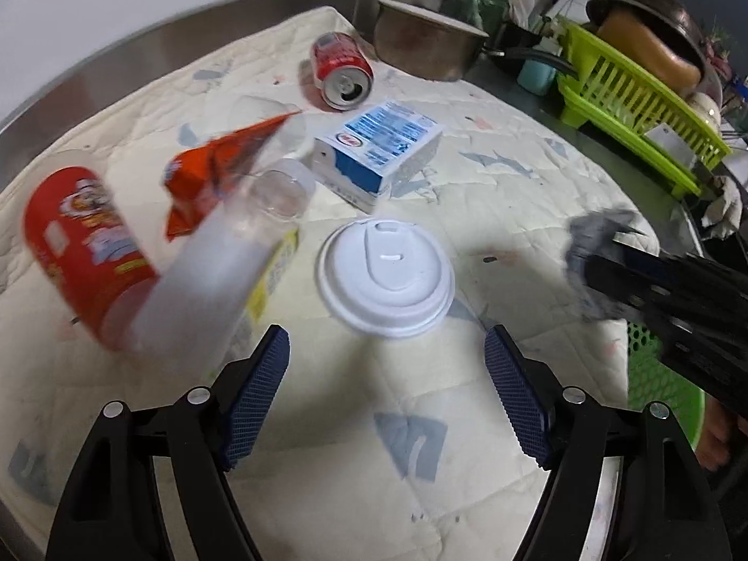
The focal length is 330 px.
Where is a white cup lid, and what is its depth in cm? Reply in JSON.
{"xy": [385, 273], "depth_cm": 20.1}
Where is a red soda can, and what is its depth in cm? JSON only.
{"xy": [340, 69], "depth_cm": 29.6}
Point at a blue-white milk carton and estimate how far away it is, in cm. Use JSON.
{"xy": [379, 147], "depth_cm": 24.1}
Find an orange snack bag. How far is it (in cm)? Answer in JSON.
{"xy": [211, 169], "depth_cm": 14.3}
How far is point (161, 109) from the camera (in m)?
0.25
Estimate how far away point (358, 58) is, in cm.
30.2
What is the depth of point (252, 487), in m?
0.12
